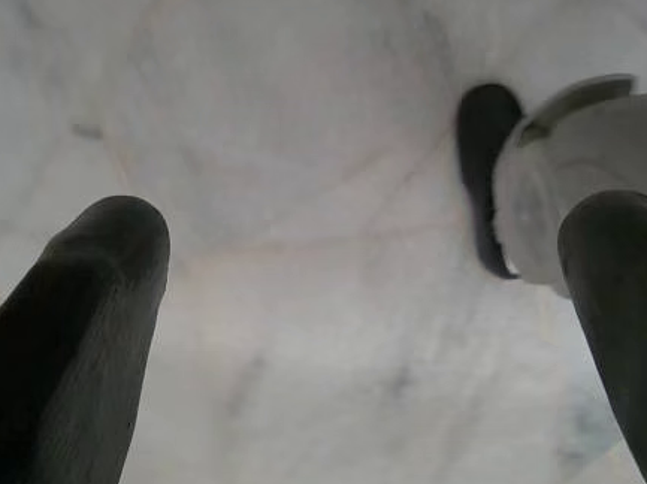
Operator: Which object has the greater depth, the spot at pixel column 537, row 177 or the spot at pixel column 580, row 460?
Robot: the spot at pixel column 580, row 460
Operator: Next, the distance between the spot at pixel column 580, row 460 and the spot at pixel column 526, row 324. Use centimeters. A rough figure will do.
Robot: 16cm
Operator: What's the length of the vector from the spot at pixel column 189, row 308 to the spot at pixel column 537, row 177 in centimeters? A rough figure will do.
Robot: 44cm
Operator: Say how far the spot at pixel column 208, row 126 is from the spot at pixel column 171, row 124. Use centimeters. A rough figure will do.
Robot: 4cm
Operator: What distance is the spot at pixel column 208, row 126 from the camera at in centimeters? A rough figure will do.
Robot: 55cm
